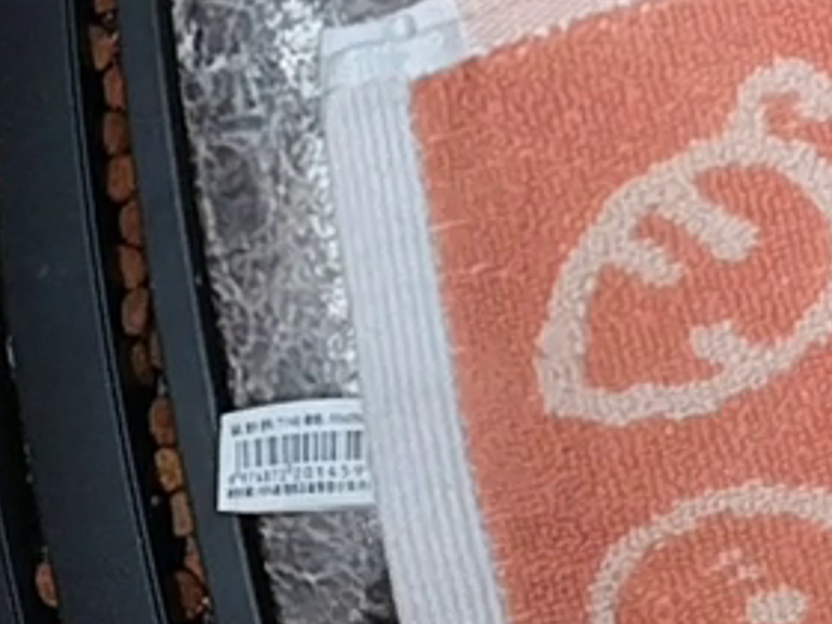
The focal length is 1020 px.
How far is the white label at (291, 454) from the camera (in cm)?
15.3
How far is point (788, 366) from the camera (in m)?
0.131
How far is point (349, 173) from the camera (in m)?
0.147
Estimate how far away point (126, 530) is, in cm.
15.6
